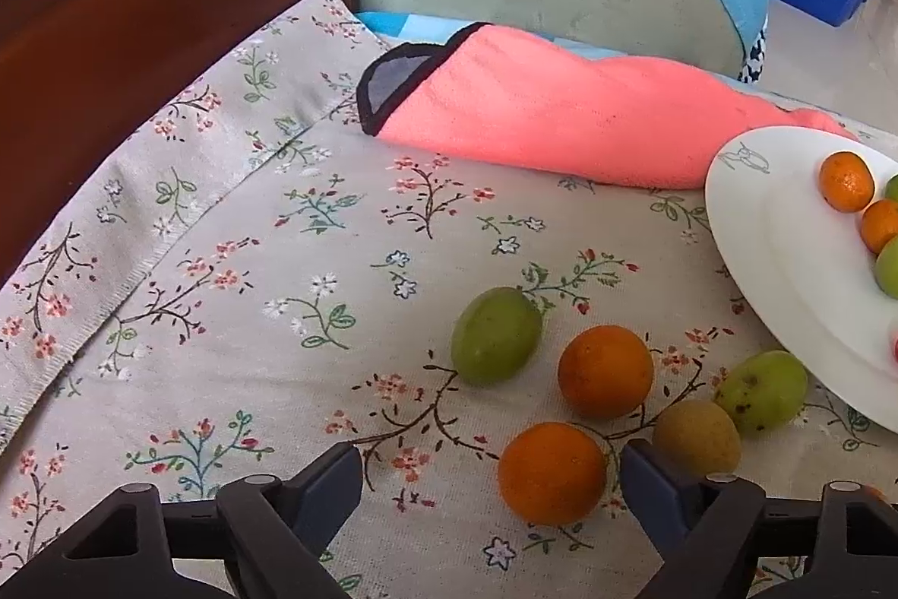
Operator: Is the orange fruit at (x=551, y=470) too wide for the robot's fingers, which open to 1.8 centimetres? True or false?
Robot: true
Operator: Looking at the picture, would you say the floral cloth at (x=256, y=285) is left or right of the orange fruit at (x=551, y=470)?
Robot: left
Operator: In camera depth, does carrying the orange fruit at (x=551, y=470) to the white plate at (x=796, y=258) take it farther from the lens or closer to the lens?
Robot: farther
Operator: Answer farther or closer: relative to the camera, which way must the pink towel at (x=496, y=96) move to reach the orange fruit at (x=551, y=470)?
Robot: closer
